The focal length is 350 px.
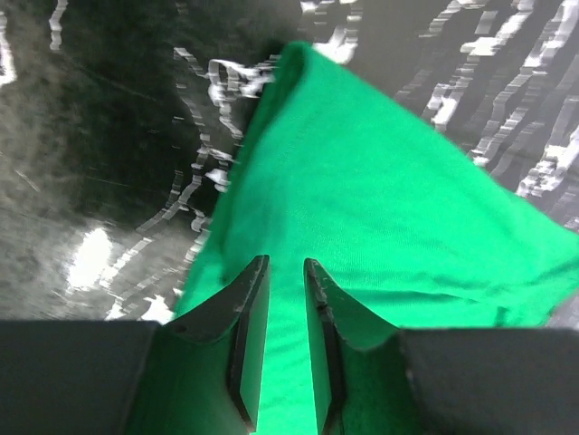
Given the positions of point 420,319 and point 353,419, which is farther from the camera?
point 420,319

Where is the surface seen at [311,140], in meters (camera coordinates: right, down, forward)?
(0.010, -0.038, 0.168)

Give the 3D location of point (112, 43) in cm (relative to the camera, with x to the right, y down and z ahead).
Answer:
(-5.7, -5.6, 11.1)

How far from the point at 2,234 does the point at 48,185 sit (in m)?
0.023

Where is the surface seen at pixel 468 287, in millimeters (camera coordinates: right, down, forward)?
(167, 63, 330)

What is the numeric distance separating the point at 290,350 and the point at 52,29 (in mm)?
206

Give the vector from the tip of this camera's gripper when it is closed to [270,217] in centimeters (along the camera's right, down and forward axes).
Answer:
(-0.9, -2.1, 2.8)

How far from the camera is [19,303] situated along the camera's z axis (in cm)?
13.2

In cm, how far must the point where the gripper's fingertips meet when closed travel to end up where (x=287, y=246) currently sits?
4.1

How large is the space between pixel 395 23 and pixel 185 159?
11.4cm

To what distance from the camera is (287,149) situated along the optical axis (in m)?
0.162

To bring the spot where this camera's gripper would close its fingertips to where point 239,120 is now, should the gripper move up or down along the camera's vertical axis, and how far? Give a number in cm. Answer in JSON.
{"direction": "up", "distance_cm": 6.0}

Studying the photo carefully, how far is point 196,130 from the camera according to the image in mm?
137

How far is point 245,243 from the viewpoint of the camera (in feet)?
0.573

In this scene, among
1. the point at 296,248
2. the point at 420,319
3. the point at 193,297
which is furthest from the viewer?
the point at 420,319

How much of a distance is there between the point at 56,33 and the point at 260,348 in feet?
0.374

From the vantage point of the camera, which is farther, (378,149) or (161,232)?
(378,149)

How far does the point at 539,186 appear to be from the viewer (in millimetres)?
320

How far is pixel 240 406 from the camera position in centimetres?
7.5

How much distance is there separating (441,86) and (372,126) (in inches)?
2.09

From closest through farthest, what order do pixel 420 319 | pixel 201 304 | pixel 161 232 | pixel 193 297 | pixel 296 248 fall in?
pixel 201 304
pixel 161 232
pixel 193 297
pixel 296 248
pixel 420 319

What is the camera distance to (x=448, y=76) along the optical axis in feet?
0.639

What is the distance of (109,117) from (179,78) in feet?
0.090

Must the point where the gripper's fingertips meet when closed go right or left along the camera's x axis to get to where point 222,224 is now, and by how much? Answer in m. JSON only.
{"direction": "left", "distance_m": 0.030}

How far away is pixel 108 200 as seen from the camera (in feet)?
0.432

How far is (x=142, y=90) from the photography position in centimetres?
12.1

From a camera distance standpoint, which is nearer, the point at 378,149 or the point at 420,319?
the point at 378,149
